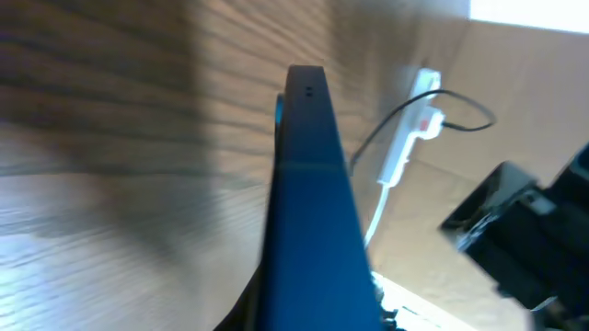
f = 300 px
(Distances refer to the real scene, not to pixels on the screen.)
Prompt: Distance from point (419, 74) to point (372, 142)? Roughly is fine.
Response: roughly 17 cm

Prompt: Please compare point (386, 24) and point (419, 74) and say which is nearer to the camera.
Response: point (386, 24)

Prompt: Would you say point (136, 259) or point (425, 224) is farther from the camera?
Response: Point (425, 224) is more distant.

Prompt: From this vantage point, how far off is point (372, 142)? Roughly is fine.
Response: Approximately 40 cm.

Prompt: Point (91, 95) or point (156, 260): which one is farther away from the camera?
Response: point (156, 260)

